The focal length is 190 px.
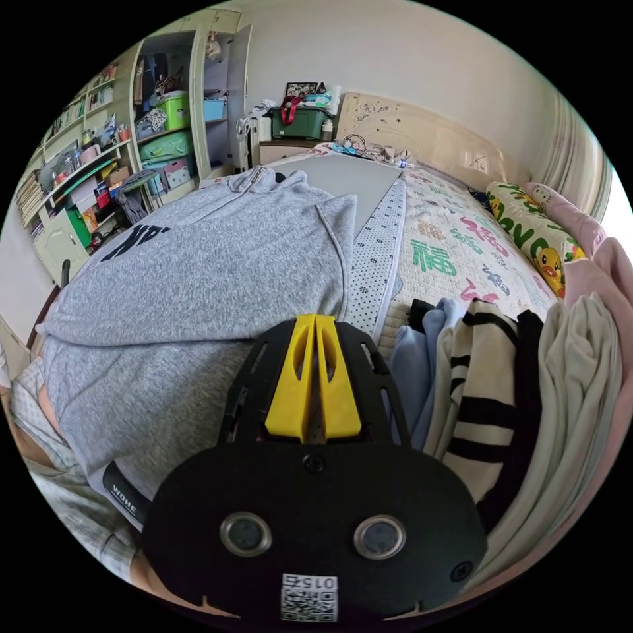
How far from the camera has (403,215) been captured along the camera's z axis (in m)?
0.38

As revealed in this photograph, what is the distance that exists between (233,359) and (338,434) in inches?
4.63

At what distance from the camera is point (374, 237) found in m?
0.29

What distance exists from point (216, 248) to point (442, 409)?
0.961 feet

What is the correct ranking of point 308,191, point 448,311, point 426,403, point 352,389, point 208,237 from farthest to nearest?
point 308,191 > point 208,237 > point 448,311 > point 426,403 > point 352,389

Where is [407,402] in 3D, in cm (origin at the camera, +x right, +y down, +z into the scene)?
(7.3, 6.4, 12.9)

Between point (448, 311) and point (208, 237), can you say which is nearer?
point (448, 311)

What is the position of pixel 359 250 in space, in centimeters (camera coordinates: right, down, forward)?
(6.7, -10.6, 26.4)

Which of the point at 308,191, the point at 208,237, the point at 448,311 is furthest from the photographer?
the point at 308,191

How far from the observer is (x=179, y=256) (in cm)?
20.4

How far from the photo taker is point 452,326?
139 millimetres

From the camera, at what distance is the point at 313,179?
0.47 metres

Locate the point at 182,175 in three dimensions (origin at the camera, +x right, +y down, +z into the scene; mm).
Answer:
(-1465, -1623, 1372)

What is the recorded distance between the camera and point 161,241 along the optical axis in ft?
0.70

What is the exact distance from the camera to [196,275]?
19.3 centimetres

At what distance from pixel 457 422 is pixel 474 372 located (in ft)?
0.10

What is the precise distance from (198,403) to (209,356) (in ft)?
0.14

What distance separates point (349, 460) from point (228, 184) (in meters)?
0.58

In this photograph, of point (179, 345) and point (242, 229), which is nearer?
point (179, 345)

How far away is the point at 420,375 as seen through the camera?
5.39 inches

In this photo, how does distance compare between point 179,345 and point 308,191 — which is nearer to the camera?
point 179,345

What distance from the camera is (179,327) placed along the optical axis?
154 millimetres

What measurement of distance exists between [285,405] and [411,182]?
106.9 cm
